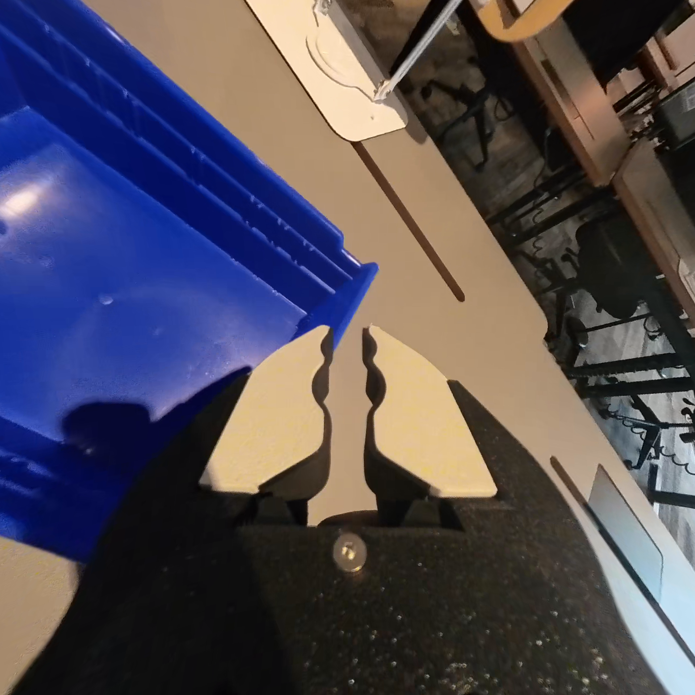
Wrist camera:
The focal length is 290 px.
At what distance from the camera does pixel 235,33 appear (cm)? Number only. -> 33.4
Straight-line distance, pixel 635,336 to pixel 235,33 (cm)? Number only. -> 387.7
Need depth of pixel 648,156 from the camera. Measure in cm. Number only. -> 140.2
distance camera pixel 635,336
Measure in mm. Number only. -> 2850
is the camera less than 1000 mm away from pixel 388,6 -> No.
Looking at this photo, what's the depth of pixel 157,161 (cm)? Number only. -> 21.5
